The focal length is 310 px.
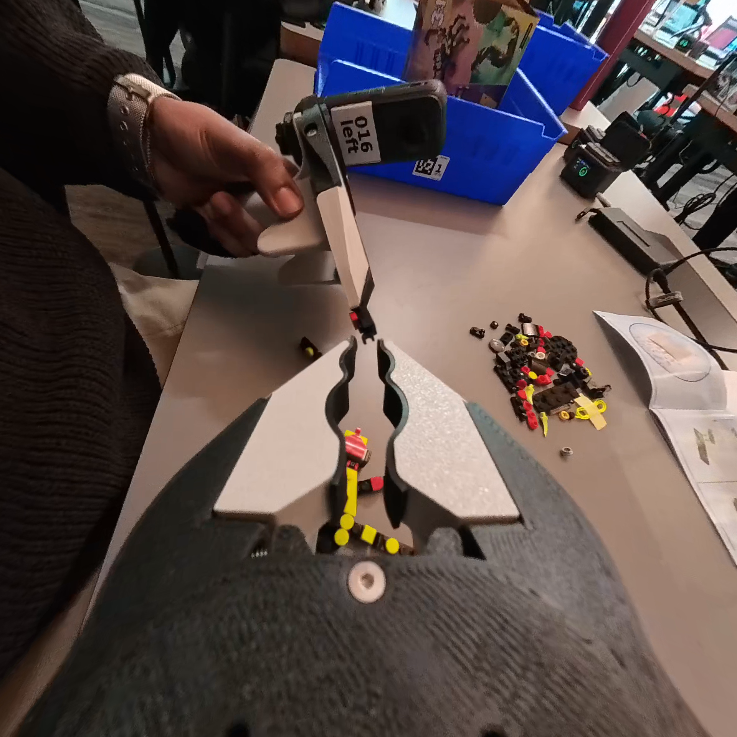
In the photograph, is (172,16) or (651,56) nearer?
(172,16)

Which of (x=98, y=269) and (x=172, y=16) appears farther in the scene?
(x=172, y=16)

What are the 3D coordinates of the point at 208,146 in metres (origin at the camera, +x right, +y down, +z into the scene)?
(-0.098, -0.136, 0.189)

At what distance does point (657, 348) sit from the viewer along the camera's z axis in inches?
13.13

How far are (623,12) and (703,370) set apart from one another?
2.512ft

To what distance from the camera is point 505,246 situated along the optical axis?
400 mm

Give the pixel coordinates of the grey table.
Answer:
(458, 255)

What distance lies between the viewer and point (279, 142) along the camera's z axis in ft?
0.80

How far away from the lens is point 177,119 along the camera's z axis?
0.631ft

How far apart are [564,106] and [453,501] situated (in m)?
0.90

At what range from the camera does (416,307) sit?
304 mm

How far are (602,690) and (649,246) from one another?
0.61 metres

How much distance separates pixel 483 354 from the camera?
0.29 m

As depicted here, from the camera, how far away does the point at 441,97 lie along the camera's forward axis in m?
0.21

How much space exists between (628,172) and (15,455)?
1.00 metres

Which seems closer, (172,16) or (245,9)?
(245,9)

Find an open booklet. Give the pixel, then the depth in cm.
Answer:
[686, 402], 31.8 cm

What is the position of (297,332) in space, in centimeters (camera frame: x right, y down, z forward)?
(-5.9, -3.0, 25.6)

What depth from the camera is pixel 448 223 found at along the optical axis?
396mm
